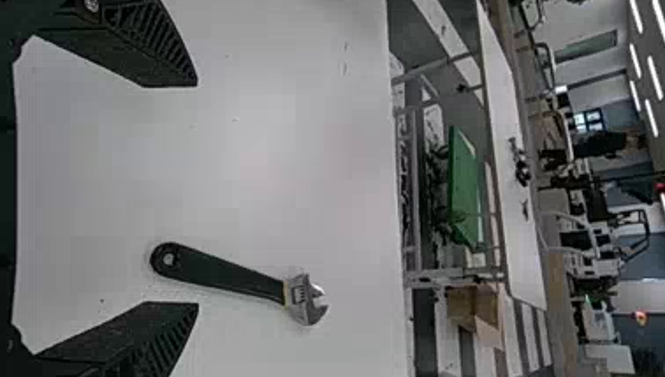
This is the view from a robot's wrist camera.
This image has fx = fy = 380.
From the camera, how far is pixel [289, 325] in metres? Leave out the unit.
0.37
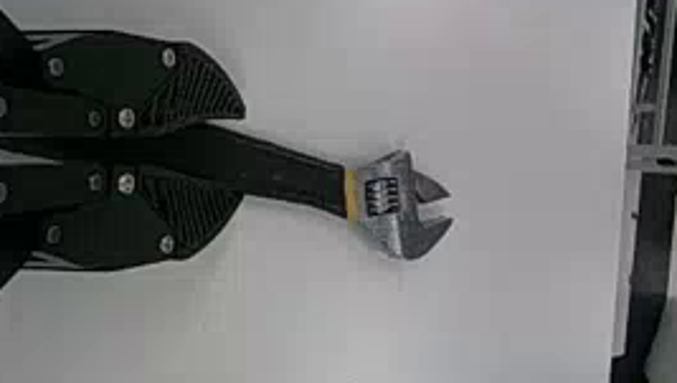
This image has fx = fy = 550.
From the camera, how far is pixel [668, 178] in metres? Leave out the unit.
1.93
